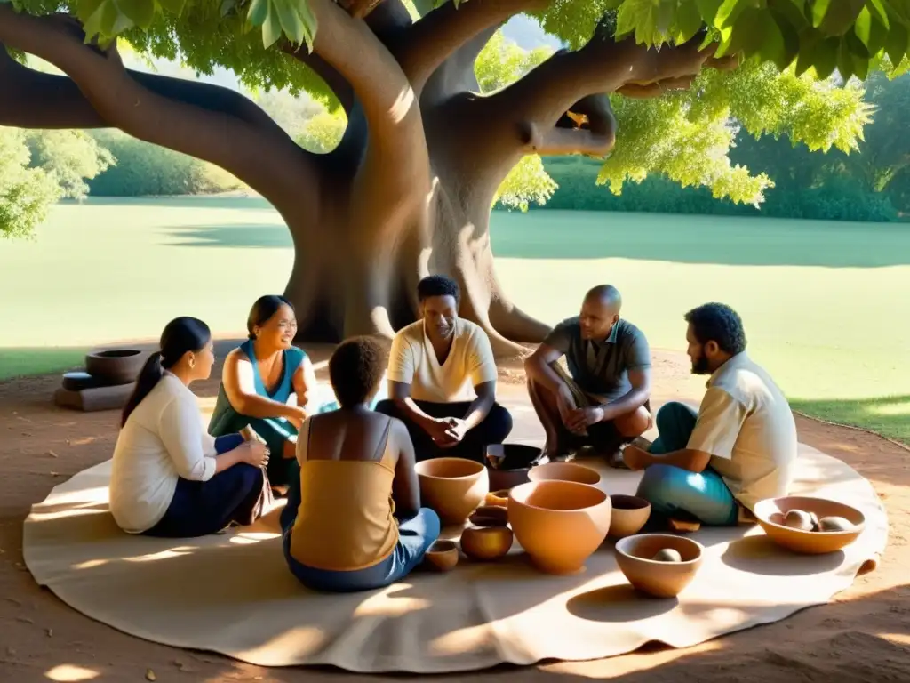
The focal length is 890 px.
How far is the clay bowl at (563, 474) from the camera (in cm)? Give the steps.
Endpoints: (528, 471), (600, 475)
Actual size ~ 29.7 cm
Size in pixels = sqrt((600 - 528)**2 + (475 - 471)**2) = 72 px
Depth = focal length * actual size / size in pixels = 890 * 29.7 / 72 = 367.1 cm
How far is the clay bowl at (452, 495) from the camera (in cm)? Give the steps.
Endpoints: (420, 491), (488, 491)
Actual size ~ 27.4 cm
Size in pixels = 488 - 420 = 68 px
Depth = focal length * actual size / size in pixels = 890 * 27.4 / 68 = 358.6 cm
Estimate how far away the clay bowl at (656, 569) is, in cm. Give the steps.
Endpoints: (615, 558), (702, 558)
Actual size ~ 29.1 cm
Size in pixels = 702 - 615 = 87 px
Depth = focal length * actual size / size in pixels = 890 * 29.1 / 87 = 297.7 cm
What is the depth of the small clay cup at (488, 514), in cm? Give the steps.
Endpoints: (468, 518), (508, 518)
Actual size ~ 15.9 cm
Size in pixels = 508 - 468 = 40 px
Depth = focal length * actual size / size in pixels = 890 * 15.9 / 40 = 353.8 cm
